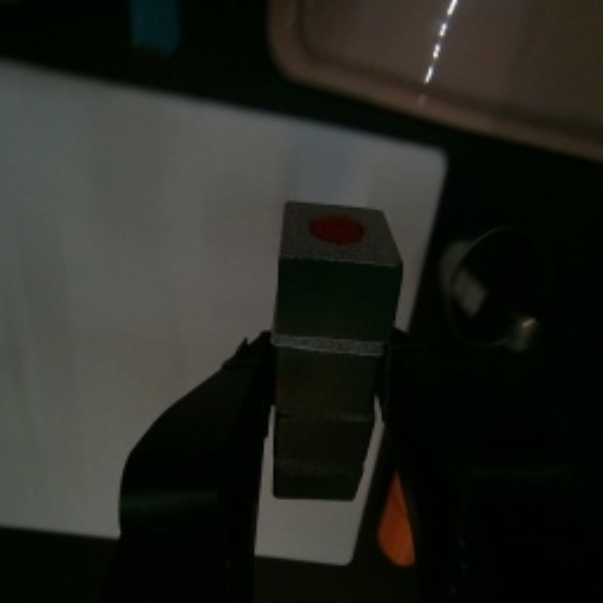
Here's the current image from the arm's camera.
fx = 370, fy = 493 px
**Question:** Tell me: the sushi located at x=335, y=319 or point x=458, y=250, which is nearer the camera?
**Answer:** sushi located at x=335, y=319

**Question:** In this photo, does point x=300, y=429 lie less than 20 cm from the point the shot was taken from? (yes/no)
**Answer:** yes

**Question:** Please compute the straight-line distance between point x=199, y=262 and the sushi located at x=335, y=319. (Unit: cm) Just the number.
**Answer:** 14.8

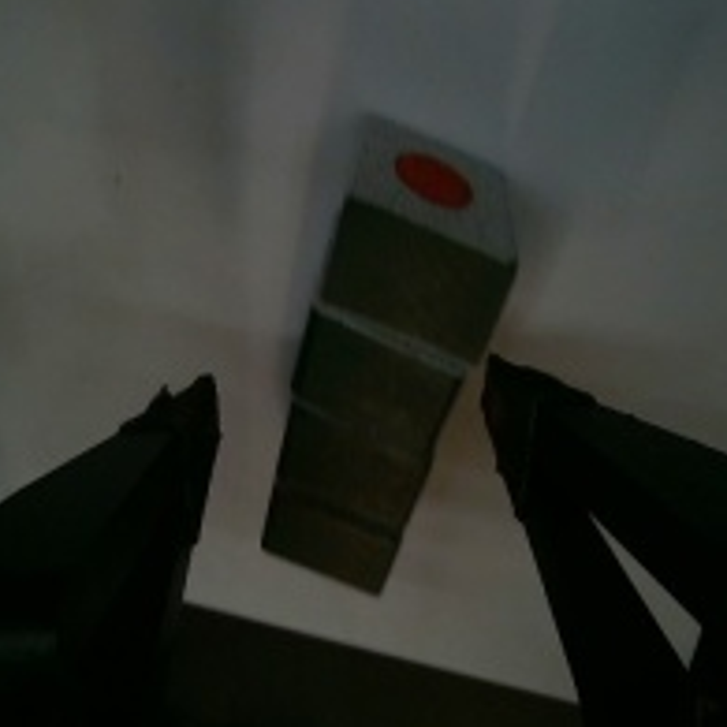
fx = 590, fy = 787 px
**Question:** Tell me: point x=98, y=35 or point x=173, y=695, which is nearer the camera?
**Answer:** point x=98, y=35

**Question:** In this photo, does point x=311, y=699 lie less than 10 cm from the point the shot was taken from? (yes/no)
**Answer:** no

**Question:** Please compute the straight-line distance between point x=24, y=16 and point x=512, y=546. (Unit: cm) Just the number.
**Answer:** 21.3

